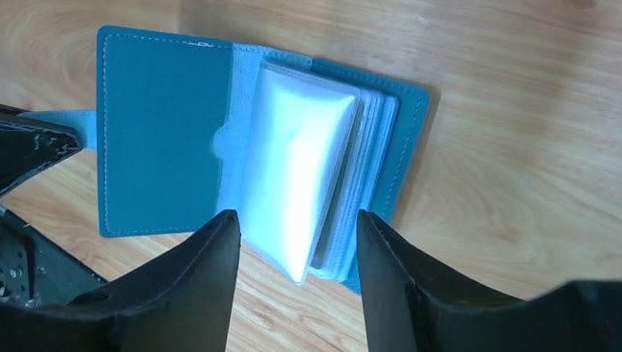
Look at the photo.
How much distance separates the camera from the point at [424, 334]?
6.7 centimeters
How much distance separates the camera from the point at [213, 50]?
19.2 centimeters
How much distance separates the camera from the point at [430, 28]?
16.4 centimeters
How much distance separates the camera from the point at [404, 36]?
16.9 centimeters
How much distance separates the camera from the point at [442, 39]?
16.3 centimeters
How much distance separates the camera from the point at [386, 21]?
17.1 centimeters
